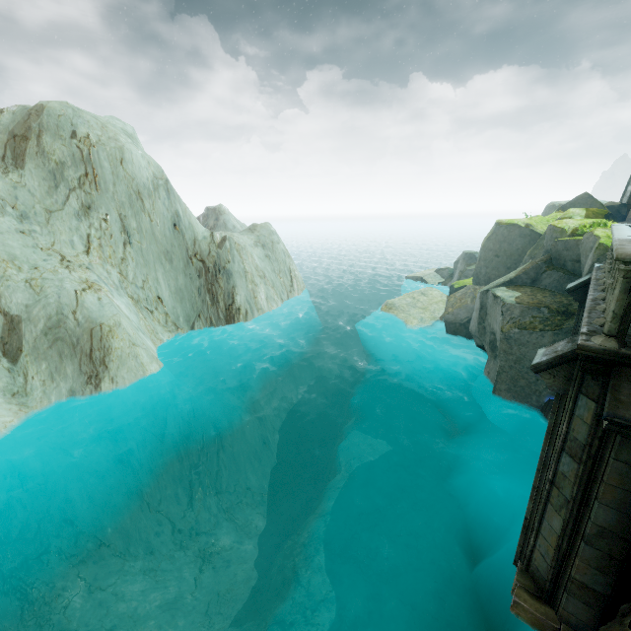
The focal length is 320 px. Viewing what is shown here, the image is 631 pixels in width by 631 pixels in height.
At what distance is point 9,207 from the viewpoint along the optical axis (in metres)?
15.6

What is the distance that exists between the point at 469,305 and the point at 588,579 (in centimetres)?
1554

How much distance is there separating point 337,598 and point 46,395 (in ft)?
45.1

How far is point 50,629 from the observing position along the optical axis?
1007cm

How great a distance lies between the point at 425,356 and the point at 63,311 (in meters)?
19.0

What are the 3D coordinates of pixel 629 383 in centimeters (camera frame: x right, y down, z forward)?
(423, 91, 425)

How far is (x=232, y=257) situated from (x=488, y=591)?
21.3 metres

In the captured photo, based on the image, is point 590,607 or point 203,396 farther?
point 203,396

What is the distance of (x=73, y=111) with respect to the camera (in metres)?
18.0

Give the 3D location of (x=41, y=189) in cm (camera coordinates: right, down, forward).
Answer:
(-1451, -667, 1673)

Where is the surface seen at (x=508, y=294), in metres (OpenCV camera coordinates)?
(8.46, -0.93, 13.84)

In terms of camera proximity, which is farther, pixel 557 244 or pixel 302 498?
pixel 302 498

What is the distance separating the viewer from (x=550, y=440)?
5734mm

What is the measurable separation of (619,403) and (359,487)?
11520 mm

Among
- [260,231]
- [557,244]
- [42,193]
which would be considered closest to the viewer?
[557,244]

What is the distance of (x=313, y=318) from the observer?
103 ft

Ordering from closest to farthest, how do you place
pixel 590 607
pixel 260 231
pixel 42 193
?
pixel 590 607
pixel 42 193
pixel 260 231

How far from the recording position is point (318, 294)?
207 feet

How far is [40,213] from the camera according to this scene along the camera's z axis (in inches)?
648

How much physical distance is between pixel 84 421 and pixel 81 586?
577 cm

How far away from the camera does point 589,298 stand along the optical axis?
22.2ft

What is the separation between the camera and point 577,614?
5.47m

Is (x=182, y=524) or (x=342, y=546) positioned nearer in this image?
(x=342, y=546)
